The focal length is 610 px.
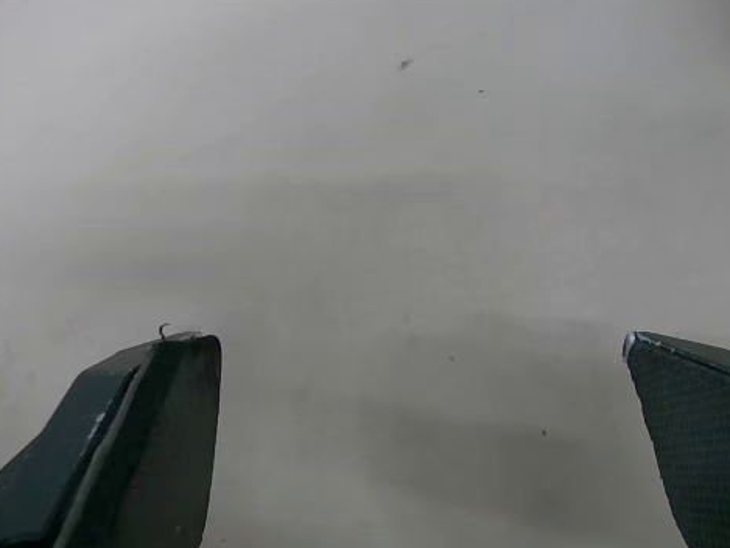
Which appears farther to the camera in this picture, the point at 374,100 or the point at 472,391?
the point at 374,100

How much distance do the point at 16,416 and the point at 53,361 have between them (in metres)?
0.017

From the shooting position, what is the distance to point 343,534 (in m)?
0.105

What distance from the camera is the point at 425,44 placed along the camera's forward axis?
19.8 centimetres

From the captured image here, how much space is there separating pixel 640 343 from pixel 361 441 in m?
0.055

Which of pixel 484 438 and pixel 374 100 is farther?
pixel 374 100

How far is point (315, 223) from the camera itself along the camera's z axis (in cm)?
16.3

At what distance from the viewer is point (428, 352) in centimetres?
12.9

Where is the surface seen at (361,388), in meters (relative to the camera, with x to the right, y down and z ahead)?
(-0.001, 0.024, 0.128)

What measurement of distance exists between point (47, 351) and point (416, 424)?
0.361 feet

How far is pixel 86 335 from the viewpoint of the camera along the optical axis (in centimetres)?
16.6

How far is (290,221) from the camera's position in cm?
16.7

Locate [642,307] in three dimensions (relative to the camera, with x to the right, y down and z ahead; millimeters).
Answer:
(54, 7, 119)

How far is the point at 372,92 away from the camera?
7.55 inches

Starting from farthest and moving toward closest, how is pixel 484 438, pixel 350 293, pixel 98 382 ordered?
1. pixel 350 293
2. pixel 484 438
3. pixel 98 382

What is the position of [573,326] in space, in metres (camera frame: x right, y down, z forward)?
(0.042, 0.010, 0.121)

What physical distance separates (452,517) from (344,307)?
58 mm

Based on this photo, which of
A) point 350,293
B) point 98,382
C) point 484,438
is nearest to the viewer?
point 98,382

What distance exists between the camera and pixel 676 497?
3.32 inches

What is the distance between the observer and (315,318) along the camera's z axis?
14.4 cm

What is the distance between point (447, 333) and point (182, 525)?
7.2cm

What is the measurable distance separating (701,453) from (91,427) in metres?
0.076

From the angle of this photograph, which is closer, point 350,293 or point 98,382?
point 98,382
